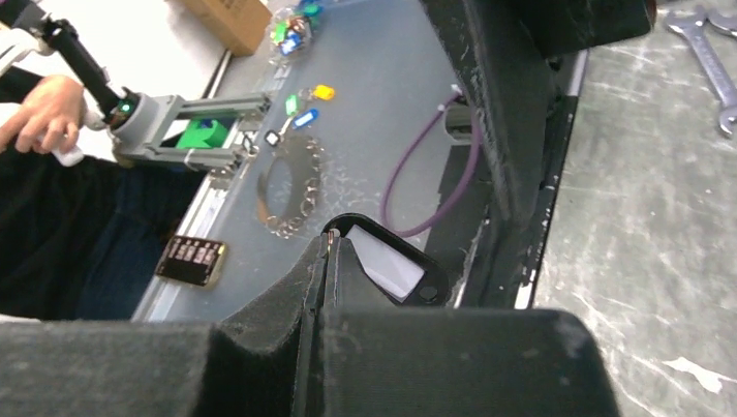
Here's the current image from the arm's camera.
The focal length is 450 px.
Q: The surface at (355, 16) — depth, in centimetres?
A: 78.6 cm
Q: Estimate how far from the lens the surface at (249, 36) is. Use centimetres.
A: 269.6 cm
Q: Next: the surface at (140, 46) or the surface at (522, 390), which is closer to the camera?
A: the surface at (522, 390)
